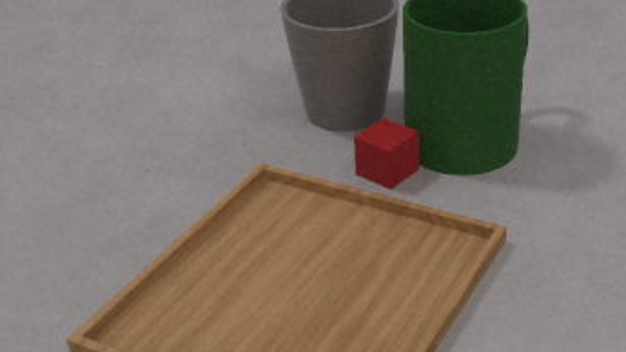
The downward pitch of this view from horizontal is 33 deg.
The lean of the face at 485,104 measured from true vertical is 0 deg.
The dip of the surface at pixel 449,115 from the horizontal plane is 90 deg.
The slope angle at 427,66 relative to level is 90 deg.
